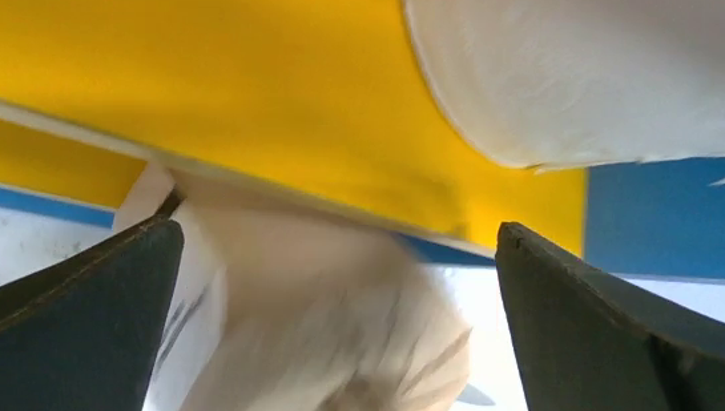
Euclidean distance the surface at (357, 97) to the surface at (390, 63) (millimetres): 16
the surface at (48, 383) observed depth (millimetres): 90
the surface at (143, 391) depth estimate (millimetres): 129
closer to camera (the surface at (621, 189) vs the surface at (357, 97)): surface at (357, 97)
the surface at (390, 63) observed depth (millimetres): 146
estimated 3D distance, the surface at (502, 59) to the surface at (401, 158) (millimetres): 35
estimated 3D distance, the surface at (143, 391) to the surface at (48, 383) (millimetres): 42
